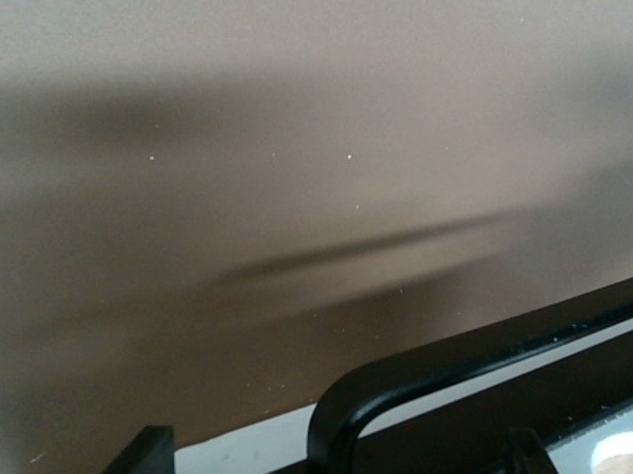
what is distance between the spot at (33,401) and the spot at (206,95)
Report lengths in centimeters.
15.7
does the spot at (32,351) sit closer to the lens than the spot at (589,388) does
No.
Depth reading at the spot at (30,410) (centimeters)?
26.4
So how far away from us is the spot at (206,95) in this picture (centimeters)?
25.0
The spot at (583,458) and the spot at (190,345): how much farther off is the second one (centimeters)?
13.1
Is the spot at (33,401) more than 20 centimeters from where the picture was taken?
Yes.
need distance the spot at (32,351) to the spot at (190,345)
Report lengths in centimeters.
6.9
